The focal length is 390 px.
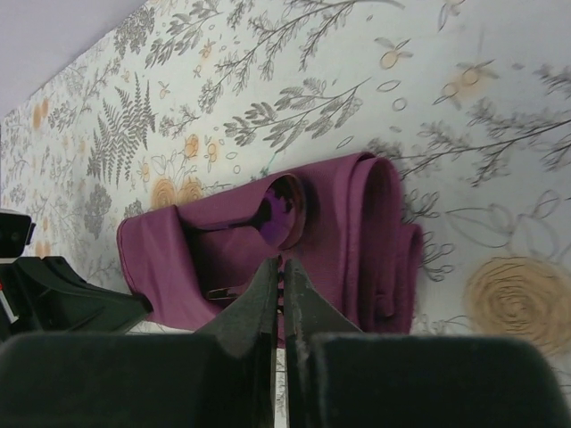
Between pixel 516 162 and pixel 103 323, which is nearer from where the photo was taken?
pixel 516 162

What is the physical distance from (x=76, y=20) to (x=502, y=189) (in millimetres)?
424

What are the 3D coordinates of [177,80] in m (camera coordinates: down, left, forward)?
(-0.106, 0.086, 0.307)

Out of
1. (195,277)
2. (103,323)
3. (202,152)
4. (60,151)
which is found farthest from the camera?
(60,151)

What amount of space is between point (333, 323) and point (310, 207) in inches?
4.34

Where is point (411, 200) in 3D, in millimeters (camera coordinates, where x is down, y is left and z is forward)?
(-6, -57, 174)

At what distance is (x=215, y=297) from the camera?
24.9 centimetres

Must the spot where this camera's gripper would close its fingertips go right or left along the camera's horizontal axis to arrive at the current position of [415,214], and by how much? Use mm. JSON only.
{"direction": "right", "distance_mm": 60}

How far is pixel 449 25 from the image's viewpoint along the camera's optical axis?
0.163m

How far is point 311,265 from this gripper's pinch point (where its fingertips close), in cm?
4.0

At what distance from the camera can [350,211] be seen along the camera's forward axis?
0.167 m

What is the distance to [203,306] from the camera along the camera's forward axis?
0.238 m

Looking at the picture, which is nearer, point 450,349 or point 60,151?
point 450,349

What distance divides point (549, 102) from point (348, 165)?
0.077m

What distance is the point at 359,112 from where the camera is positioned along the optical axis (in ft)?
0.632

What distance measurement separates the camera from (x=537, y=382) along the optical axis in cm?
3.1

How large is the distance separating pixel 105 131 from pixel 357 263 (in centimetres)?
33.6

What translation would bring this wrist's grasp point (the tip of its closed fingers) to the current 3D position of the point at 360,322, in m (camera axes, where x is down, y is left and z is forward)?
(0.027, -0.034, 0.018)

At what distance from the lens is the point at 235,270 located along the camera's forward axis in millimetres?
248

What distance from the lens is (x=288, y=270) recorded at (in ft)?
0.419

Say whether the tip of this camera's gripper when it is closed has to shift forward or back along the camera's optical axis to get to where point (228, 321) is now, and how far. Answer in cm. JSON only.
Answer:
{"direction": "back", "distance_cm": 6.4}

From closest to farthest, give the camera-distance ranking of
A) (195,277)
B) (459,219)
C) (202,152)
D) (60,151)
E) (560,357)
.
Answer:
(560,357) → (459,219) → (195,277) → (202,152) → (60,151)

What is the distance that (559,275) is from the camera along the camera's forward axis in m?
0.136

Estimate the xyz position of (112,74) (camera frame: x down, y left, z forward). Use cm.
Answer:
(-14.2, 17.5, 39.1)

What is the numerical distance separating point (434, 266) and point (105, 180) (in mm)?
346

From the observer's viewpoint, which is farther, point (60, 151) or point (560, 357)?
point (60, 151)

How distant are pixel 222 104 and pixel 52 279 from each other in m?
0.209
